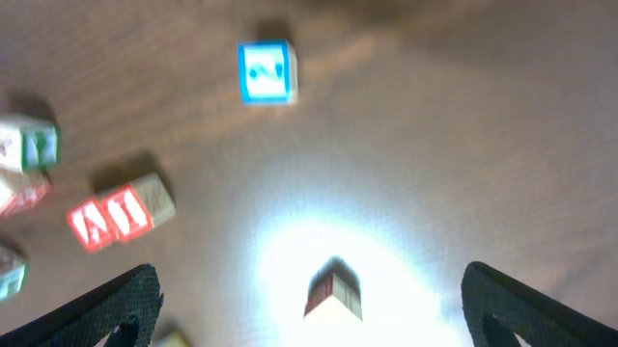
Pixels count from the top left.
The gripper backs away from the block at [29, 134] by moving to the right.
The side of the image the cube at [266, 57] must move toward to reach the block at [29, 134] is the left.
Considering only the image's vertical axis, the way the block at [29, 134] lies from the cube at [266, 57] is down.
